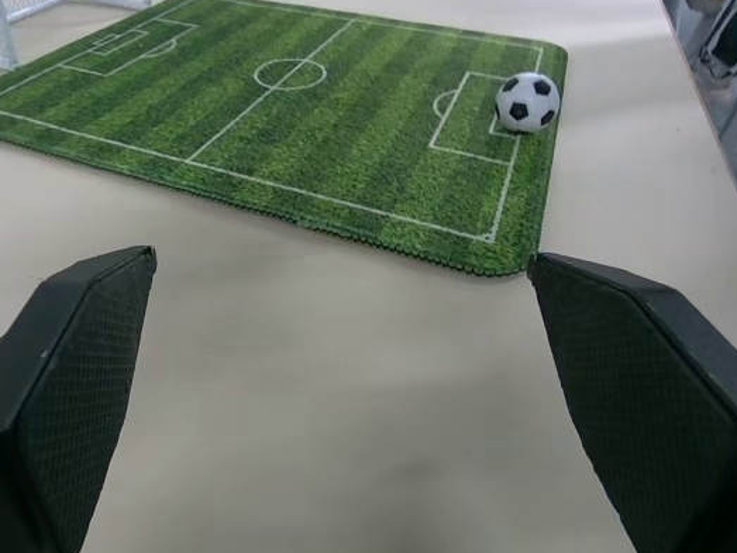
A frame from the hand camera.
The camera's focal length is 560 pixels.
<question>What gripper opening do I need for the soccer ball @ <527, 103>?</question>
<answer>2.3 centimeters</answer>
